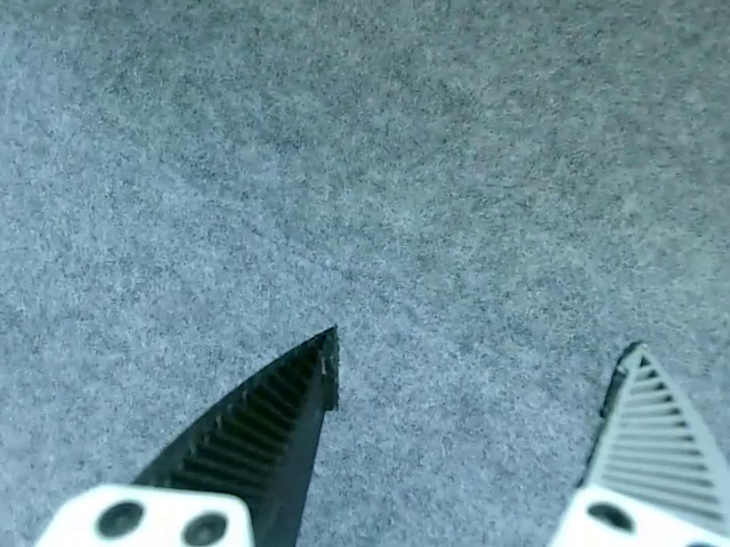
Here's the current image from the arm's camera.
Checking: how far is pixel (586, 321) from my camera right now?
~19.2 cm.
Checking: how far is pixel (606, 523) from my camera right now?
~6.9 cm.
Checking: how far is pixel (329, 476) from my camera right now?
~20.4 cm.
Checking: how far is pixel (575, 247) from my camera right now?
~19.4 cm.
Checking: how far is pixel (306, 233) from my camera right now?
~21.1 cm.
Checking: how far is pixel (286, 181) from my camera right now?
~21.3 cm.
